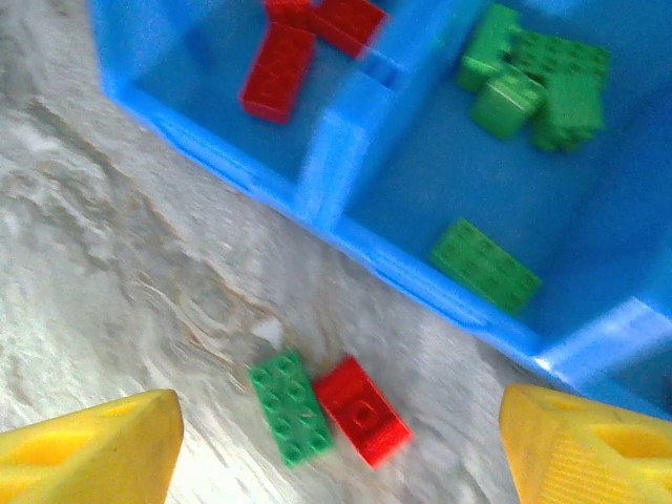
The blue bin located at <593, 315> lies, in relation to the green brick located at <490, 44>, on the right side of it in the image.
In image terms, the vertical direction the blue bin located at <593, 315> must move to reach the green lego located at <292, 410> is down.
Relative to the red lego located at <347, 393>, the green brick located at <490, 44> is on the right in the image.
